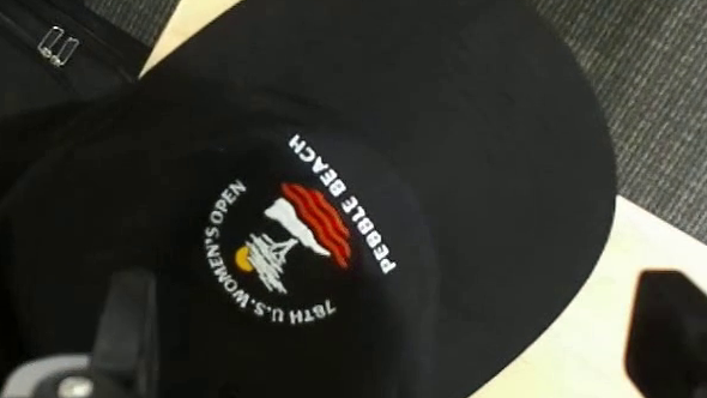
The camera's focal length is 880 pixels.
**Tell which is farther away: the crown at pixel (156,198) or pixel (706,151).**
pixel (706,151)

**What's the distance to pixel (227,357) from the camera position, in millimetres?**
273 mm

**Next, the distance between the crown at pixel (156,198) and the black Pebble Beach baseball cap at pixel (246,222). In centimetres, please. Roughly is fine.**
3 cm

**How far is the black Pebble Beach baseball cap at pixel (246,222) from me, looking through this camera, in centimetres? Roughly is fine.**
27 cm

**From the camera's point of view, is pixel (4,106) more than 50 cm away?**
yes

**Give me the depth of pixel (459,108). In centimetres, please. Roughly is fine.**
29 cm

